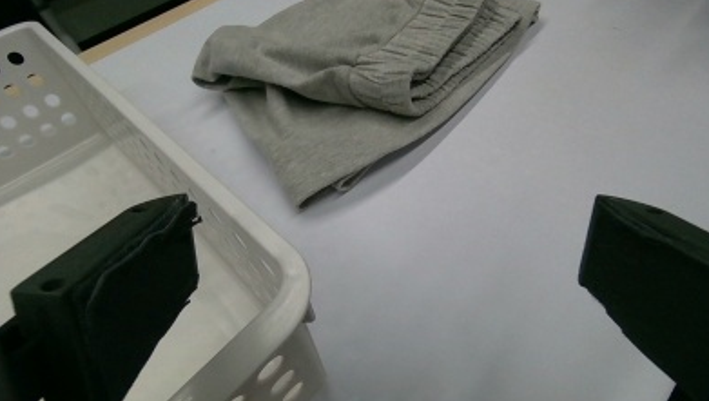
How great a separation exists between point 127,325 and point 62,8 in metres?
1.830

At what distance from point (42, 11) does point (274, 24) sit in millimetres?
1546

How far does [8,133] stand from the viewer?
0.267 metres

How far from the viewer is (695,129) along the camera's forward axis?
21.9 centimetres

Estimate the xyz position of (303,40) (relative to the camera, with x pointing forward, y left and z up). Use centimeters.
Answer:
(32.1, 4.1, 13.0)

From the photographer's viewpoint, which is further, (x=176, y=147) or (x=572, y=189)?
(x=572, y=189)

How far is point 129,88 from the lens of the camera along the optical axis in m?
0.351

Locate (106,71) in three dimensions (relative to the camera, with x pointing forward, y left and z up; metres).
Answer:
(0.381, 0.240, 0.124)

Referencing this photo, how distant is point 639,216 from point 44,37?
0.306 metres

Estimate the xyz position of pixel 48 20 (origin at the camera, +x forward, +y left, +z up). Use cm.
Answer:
(140.2, 108.7, 63.7)

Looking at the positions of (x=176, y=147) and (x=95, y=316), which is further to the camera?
(x=176, y=147)

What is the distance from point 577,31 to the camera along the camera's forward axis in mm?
300

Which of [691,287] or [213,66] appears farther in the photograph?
[213,66]

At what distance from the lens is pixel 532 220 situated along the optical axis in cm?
19.6

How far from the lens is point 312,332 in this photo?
0.575ft

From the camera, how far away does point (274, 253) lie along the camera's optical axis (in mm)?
102

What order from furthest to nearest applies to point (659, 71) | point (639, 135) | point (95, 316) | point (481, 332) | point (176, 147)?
point (659, 71) → point (639, 135) → point (481, 332) → point (176, 147) → point (95, 316)

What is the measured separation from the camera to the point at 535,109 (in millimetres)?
250

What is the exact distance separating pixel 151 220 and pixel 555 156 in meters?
0.212

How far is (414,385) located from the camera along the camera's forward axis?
155 millimetres

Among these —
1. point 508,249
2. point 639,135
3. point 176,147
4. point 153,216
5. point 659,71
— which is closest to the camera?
point 153,216

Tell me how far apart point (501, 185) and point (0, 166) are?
1.078ft

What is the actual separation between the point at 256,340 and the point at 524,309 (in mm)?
125
